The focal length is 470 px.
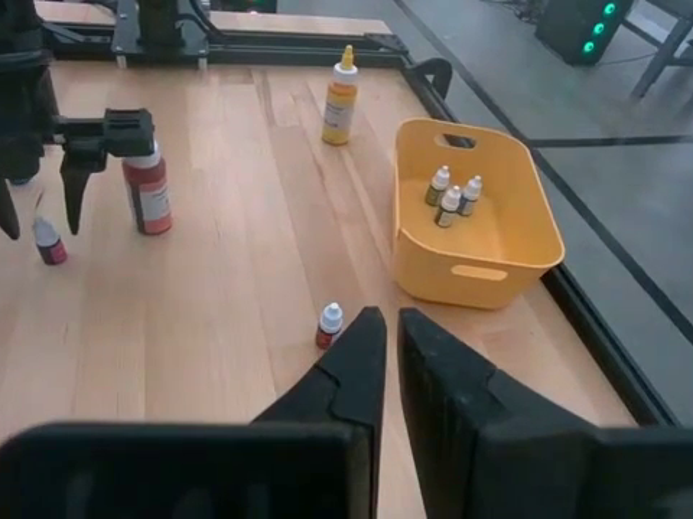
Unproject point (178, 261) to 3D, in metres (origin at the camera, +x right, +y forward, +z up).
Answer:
(-0.154, 0.427, -0.002)

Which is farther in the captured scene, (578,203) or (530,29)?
(530,29)

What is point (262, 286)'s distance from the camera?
42.4cm

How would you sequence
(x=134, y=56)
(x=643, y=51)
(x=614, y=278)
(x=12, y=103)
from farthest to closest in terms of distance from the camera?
(x=643, y=51) → (x=614, y=278) → (x=134, y=56) → (x=12, y=103)

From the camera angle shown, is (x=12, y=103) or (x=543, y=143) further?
(x=543, y=143)

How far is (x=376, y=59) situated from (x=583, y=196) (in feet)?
5.54

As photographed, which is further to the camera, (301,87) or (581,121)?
(581,121)

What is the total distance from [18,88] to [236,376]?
0.815 feet

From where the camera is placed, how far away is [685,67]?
3401mm

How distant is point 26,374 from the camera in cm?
33.2

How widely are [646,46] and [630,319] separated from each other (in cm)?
291.8

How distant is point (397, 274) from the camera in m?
0.43

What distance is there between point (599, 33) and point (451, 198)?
141.47 inches

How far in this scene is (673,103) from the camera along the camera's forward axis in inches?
118.60

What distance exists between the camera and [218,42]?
0.71 metres

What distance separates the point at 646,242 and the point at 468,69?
1583mm

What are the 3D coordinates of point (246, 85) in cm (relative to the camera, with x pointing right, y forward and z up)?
(-14.2, 66.2, 24.6)

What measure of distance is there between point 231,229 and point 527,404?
0.43 meters

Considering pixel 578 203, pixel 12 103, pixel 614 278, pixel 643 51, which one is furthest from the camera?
pixel 643 51

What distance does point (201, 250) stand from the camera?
1.447 ft

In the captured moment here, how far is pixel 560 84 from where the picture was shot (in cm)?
298.5

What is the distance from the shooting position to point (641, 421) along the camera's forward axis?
0.39 m

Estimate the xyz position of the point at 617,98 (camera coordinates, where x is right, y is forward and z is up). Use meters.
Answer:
(1.698, 2.952, 1.010)
